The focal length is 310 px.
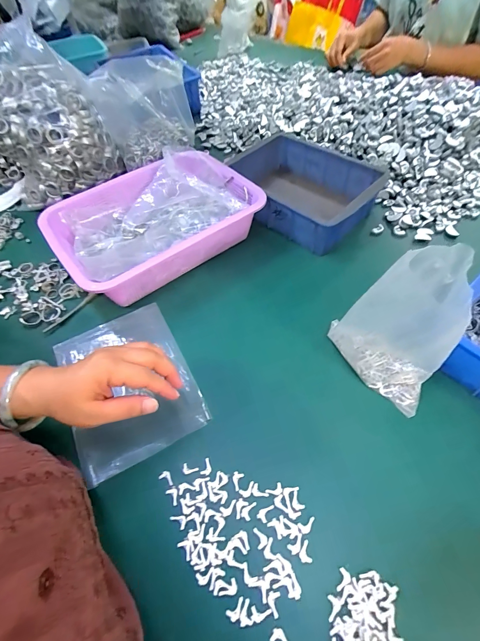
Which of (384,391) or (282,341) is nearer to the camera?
(384,391)

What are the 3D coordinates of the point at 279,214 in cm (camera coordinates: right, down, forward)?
(6.5, -17.5, 51.6)

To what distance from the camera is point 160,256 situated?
0.41m

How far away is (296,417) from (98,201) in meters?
0.46

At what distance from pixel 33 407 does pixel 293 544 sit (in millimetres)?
271

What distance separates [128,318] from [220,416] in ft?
0.66

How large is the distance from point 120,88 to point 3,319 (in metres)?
0.42

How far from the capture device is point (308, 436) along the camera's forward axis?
350mm

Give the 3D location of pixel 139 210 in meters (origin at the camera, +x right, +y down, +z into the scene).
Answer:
(-0.167, -0.184, 0.522)

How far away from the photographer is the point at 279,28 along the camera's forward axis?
79.71 inches

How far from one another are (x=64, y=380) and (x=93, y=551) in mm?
139

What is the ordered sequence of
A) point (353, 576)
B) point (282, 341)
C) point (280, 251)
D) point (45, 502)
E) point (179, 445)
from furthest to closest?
1. point (280, 251)
2. point (282, 341)
3. point (179, 445)
4. point (353, 576)
5. point (45, 502)

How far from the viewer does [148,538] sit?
0.983 feet

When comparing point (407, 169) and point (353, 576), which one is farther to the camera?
point (407, 169)

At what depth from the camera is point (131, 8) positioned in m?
1.10

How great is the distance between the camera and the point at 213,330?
448mm

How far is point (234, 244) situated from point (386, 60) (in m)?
0.76

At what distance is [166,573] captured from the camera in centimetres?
28.3

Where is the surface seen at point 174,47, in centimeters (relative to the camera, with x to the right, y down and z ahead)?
(-22.6, -94.6, 108.4)

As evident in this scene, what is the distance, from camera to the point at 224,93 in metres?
0.85

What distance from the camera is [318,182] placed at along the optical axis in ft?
1.90

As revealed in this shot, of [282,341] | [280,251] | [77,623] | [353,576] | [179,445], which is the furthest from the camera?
[280,251]

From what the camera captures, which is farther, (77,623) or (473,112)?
(473,112)
